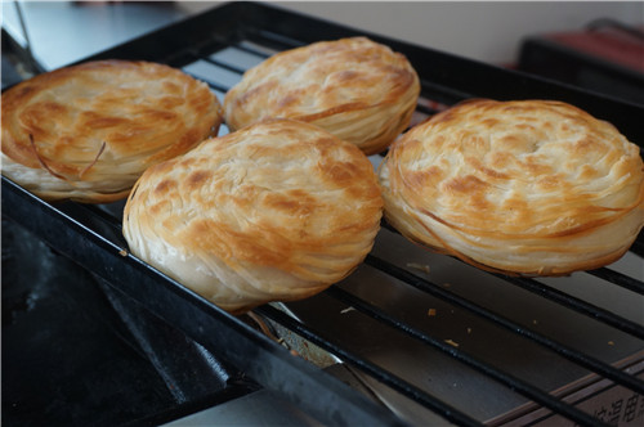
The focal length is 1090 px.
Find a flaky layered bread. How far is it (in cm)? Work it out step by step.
Position in the image: (258, 215)
Opposite edges: (124, 233), (381, 199)
Apparent size = sqrt((381 - 124)^2 + (233 - 199)^2) = 259 px
Actual size ≈ 11.0 cm
Depth = focal length * actual size / apparent size = 1090 * 11.0 / 259 = 46.3 cm
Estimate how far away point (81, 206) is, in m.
0.532
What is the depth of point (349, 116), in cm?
54.0
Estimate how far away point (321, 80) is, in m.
0.565
